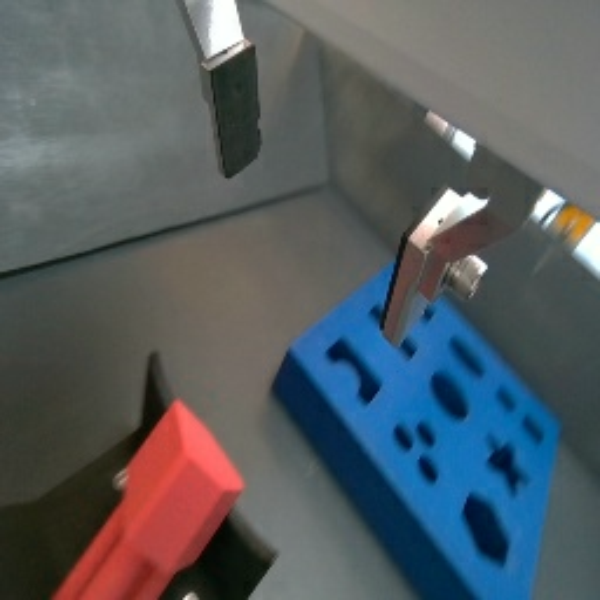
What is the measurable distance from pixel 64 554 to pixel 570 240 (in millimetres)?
592

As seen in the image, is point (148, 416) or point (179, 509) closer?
point (179, 509)

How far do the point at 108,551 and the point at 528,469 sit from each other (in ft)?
1.18

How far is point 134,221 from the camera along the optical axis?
0.38 meters

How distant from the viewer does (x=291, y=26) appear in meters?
0.55

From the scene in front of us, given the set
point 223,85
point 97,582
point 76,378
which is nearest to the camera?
point 223,85

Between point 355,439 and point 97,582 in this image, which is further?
point 355,439

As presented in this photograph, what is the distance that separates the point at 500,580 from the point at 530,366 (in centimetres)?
28.2

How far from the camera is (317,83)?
1.956ft

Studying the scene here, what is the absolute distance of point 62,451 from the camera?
0.25 metres

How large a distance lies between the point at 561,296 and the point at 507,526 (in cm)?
26.6

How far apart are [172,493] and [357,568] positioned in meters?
0.18

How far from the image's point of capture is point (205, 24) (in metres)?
0.13

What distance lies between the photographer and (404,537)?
0.28 metres

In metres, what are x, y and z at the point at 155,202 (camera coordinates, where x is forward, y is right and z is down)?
(0.396, -0.149, -0.079)

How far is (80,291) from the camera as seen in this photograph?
0.33 m

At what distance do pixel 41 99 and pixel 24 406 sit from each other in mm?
203

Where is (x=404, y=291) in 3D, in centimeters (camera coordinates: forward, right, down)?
(11.9, 3.6, -0.2)

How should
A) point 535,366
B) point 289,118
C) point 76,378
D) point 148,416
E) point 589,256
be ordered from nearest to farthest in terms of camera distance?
1. point 148,416
2. point 76,378
3. point 589,256
4. point 535,366
5. point 289,118

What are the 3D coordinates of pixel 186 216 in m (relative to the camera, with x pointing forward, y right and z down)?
(0.421, -0.123, -0.072)

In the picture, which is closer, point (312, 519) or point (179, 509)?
point (179, 509)

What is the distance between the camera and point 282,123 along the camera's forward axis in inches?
21.22

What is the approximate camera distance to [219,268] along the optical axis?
1.347 feet
